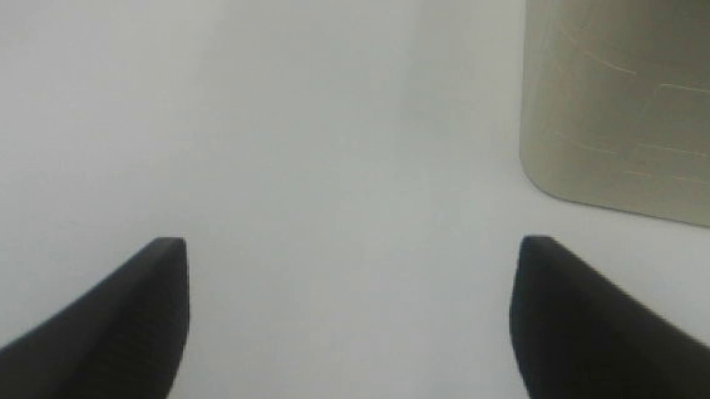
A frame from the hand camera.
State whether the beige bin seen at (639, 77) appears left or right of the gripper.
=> Right.
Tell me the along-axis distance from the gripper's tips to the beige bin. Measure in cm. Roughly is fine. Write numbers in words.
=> Nineteen centimetres.
